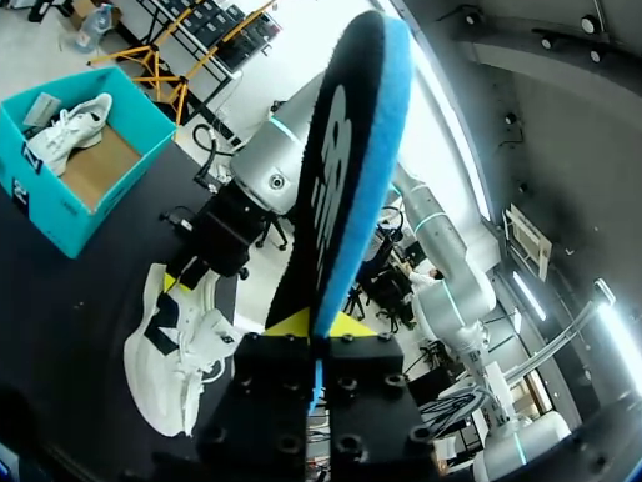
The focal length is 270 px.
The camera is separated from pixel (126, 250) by 17.6 in.
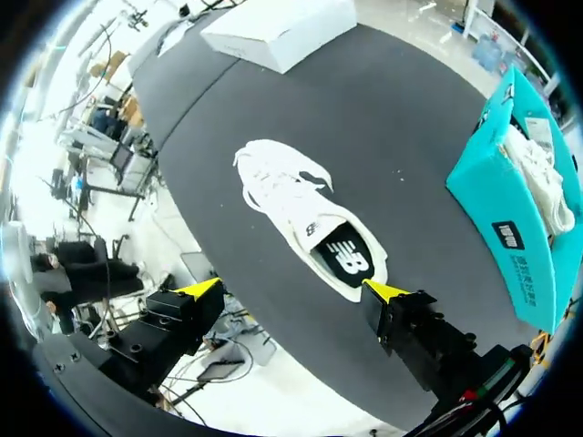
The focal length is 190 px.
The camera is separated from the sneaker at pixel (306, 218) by 8.1 in.
